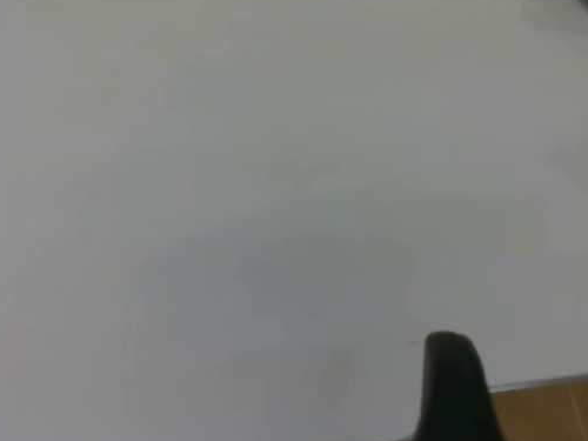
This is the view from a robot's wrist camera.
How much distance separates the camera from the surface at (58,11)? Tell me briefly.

Around 24.2 in.

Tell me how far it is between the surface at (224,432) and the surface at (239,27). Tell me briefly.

~12.6 in

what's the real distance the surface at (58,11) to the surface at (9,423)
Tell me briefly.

roughly 13.1 in

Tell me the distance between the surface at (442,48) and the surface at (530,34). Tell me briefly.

Looks like 2.8 in.

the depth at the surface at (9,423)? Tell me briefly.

Roughly 18.9 in.

